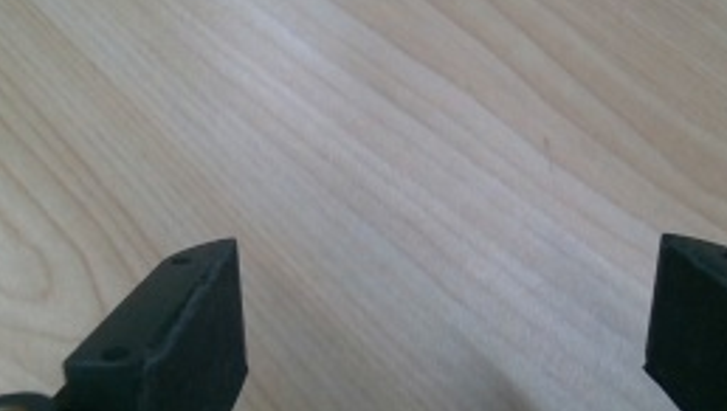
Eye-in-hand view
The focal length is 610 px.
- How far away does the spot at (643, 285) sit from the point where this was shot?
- 13.7 cm
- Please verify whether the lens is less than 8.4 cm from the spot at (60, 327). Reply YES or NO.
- NO
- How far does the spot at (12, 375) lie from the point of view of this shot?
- 11.7 cm
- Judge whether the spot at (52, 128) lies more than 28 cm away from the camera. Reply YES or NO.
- NO
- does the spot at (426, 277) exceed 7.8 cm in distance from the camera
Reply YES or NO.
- YES
